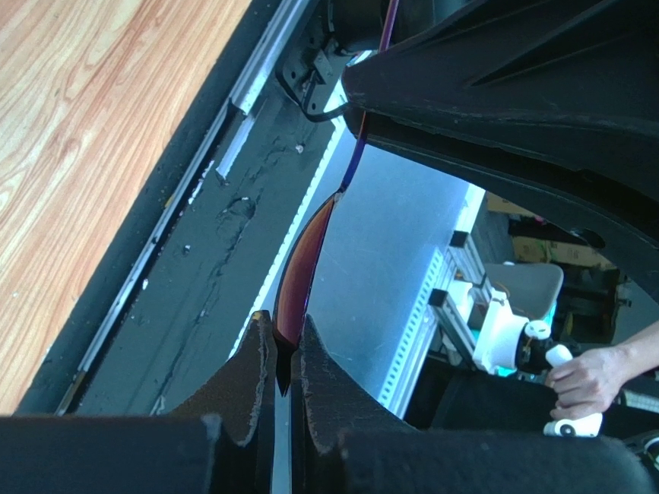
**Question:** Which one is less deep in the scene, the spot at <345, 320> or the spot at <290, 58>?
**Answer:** the spot at <290, 58>

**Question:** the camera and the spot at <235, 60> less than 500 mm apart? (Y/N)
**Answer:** Y

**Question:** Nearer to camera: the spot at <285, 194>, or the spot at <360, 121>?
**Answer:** the spot at <360, 121>

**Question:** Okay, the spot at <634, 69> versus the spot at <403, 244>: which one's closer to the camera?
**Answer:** the spot at <634, 69>

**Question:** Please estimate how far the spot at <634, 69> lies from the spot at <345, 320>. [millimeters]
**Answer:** 491 mm

